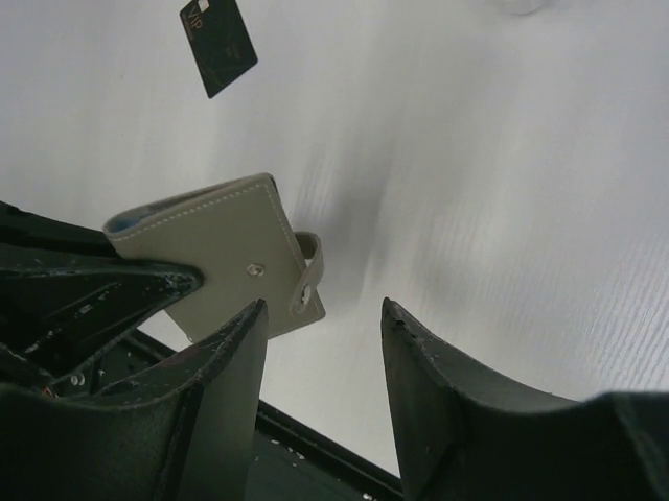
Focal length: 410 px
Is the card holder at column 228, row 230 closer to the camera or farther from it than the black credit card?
closer

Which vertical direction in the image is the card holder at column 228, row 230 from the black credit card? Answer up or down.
down

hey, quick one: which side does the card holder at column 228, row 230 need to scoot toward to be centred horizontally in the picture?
right

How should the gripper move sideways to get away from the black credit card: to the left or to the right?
right

